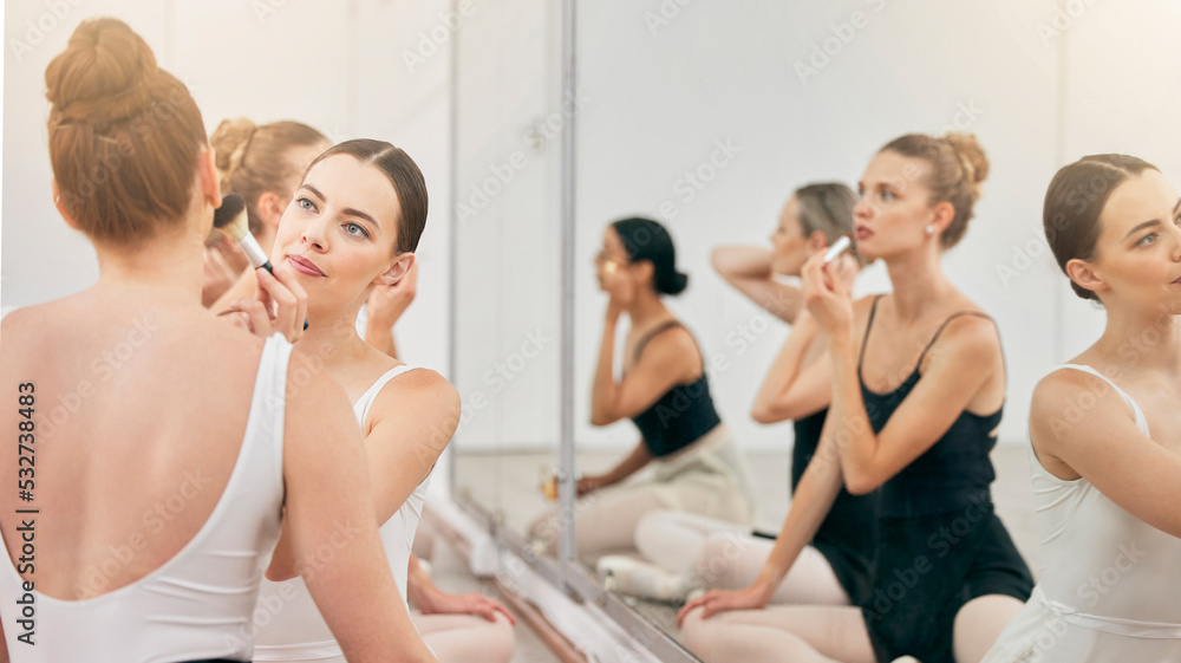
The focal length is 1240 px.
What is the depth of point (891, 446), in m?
1.682
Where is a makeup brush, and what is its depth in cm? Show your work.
Location: (241, 232)
Edges: (223, 197), (305, 329)
Span in the image = √((305 − 223)² + (329 − 197)²) = 155 px
Actual span ≈ 16.0 cm
Depth = focal length × actual span / span in the image = 1240 × 16.0 / 155 = 128.0 cm
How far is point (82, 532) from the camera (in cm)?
116.3
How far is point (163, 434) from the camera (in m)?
1.158
